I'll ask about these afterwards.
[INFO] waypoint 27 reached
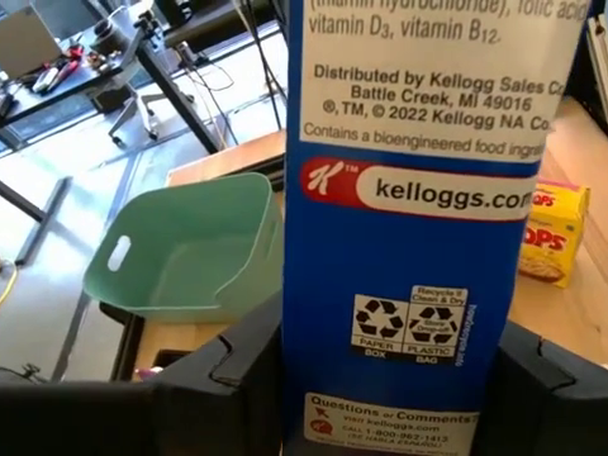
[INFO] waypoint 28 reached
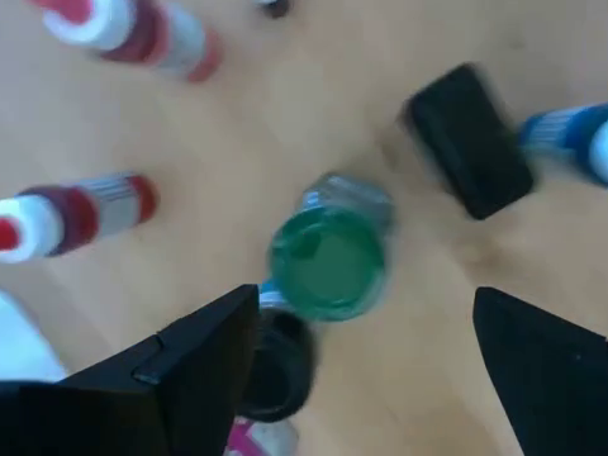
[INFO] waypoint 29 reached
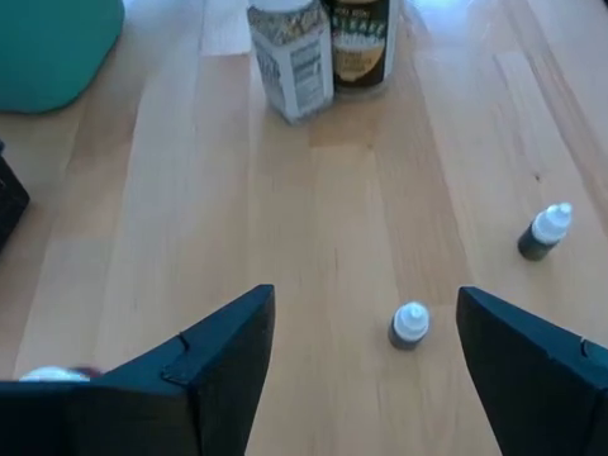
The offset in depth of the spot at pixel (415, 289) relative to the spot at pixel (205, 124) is -0.082 metres.
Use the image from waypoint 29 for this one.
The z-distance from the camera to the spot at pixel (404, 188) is 0.287 metres.
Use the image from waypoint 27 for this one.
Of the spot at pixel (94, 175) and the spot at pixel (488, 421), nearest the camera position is the spot at pixel (488, 421).
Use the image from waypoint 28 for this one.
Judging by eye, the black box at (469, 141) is 0.155 metres from the camera.
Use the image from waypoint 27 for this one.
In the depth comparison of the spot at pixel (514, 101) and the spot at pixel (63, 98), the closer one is the spot at pixel (514, 101).
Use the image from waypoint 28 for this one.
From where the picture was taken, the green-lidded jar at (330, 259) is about 0.148 metres away.
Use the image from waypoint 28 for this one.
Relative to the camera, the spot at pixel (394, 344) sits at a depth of 0.265 metres.
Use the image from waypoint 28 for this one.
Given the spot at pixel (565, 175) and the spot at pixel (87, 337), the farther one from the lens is the spot at pixel (87, 337).
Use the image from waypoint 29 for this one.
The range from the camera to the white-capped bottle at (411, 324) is 0.205 metres.
